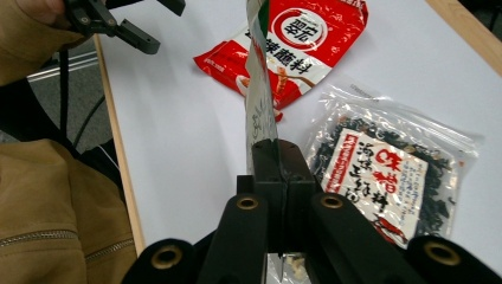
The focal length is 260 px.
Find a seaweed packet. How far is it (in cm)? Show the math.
Location: (390, 157)
Opposite edges: (311, 134), (456, 200)
Size in the image = sqrt((456 - 311)**2 + (200 - 134)**2) = 159 px
True size ~ 16.9 cm
Depth = focal length * true size / size in the image = 260 * 16.9 / 159 = 27.6 cm
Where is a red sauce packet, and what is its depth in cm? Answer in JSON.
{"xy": [316, 27], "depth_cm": 36.8}
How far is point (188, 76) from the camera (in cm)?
35.8
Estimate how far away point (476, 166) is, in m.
0.302
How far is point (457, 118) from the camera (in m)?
0.326
